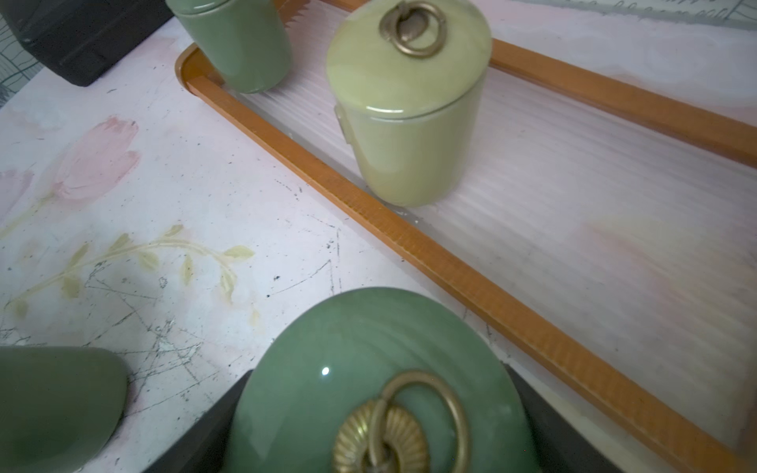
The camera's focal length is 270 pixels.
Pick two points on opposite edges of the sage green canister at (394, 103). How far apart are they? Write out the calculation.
Actual size ~ 6.7 cm
Opposite edges: (337, 103), (478, 103)
Apparent size = 478 - 337 = 141 px
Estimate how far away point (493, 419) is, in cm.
6.5
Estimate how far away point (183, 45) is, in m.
0.347
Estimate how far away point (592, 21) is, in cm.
24.5
